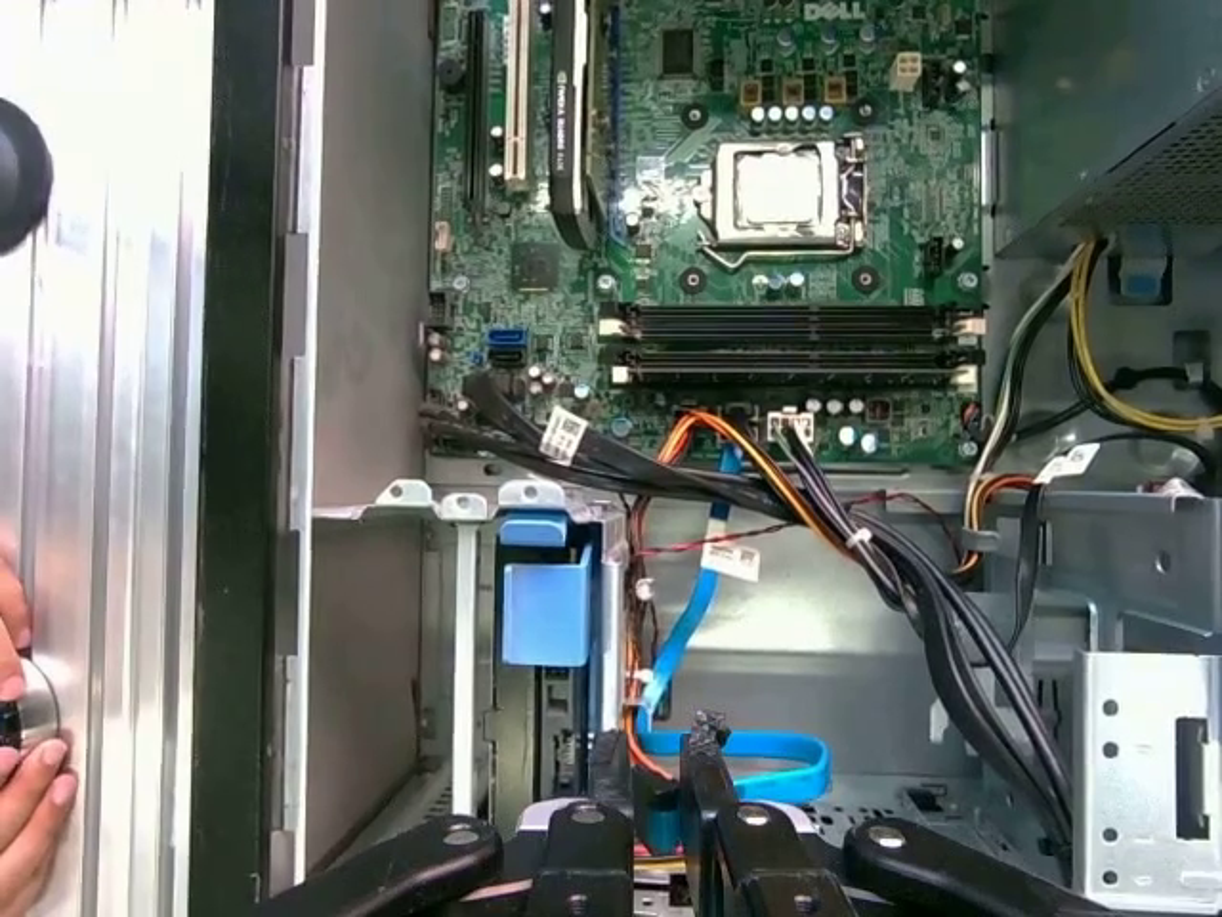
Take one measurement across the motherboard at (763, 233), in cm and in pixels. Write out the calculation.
True size ~ 24.0 cm
Endpoints: (434, 233), (980, 233)
Size in pixels = 980 - 434 = 546 px
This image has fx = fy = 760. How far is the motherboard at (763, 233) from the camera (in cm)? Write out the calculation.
Depth = focal length * true size / size in pixels = 760 * 24.0 / 546 = 33.4 cm
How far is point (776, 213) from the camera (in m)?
0.327
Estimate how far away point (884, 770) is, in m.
0.338
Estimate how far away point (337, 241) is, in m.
0.253
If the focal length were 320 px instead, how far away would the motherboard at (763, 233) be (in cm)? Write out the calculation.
Depth = focal length * true size / size in pixels = 320 * 24.0 / 546 = 14.1 cm
